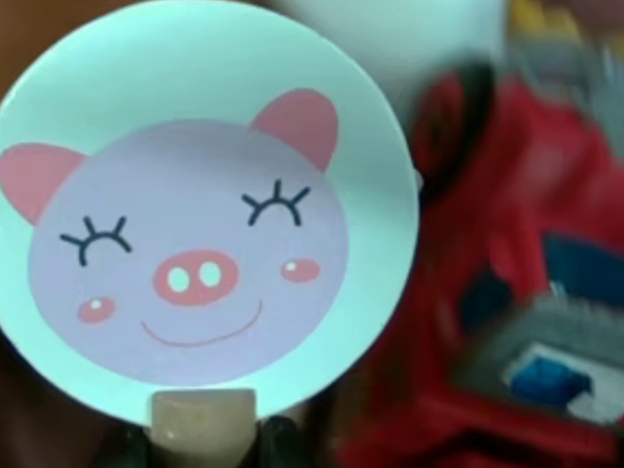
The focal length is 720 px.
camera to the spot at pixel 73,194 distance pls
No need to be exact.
78 millimeters
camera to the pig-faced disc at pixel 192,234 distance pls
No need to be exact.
82 millimeters
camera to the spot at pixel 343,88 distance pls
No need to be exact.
84 millimeters
